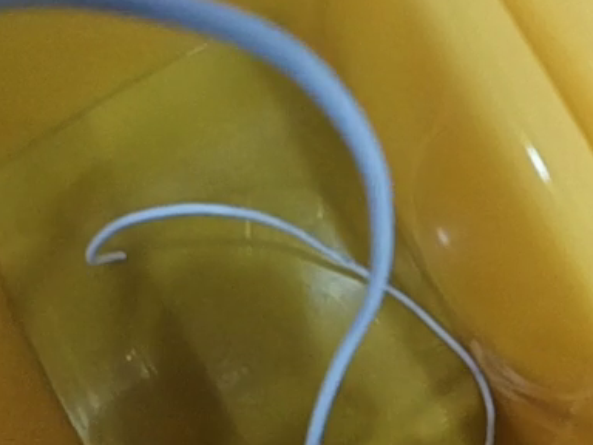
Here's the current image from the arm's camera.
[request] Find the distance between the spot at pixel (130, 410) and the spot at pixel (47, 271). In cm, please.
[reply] 4.1 cm.
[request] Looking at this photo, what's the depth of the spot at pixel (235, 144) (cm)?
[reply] 12.8 cm.
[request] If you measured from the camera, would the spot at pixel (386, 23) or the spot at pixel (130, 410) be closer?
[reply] The spot at pixel (386, 23).
